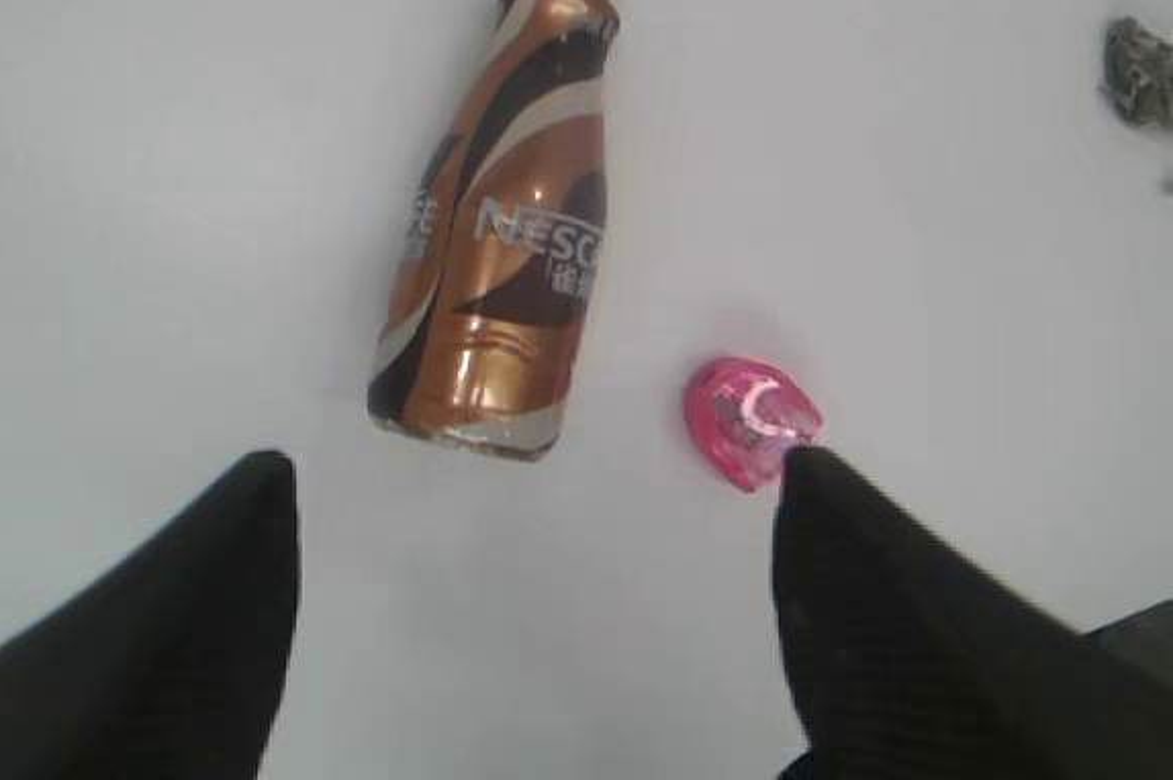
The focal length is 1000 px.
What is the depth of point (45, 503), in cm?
30.7
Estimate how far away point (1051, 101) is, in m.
0.354
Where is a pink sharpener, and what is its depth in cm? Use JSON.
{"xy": [751, 419], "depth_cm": 32.2}
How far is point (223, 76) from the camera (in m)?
0.315
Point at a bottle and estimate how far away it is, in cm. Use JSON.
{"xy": [509, 258], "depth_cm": 27.0}
